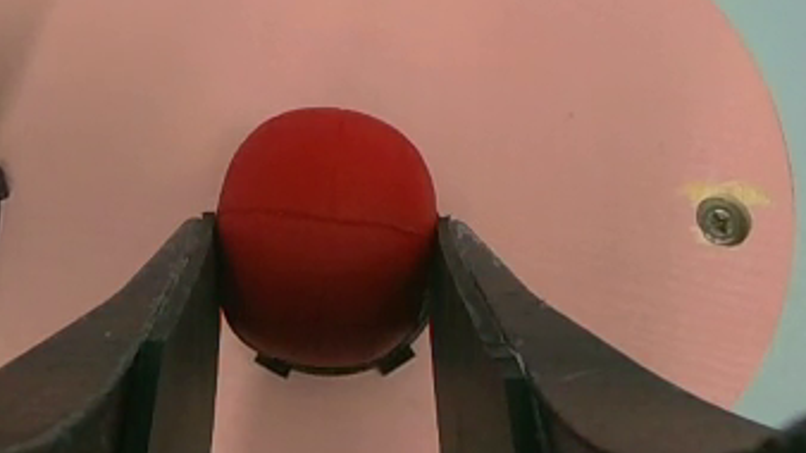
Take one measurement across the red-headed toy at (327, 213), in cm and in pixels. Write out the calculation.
True span ≈ 4.1 cm
Edges: (327, 108), (327, 373)
Span in the image = 373 − 108 = 265 px
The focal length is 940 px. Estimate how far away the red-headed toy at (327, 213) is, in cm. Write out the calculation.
Depth = focal length × true span / span in the image = 940 × 4.1 / 265 = 14.5 cm
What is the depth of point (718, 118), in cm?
23.7
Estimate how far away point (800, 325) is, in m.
0.57
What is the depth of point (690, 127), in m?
0.24
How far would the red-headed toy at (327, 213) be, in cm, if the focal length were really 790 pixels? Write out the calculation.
Depth = focal length × true span / span in the image = 790 × 4.1 / 265 = 12.2 cm
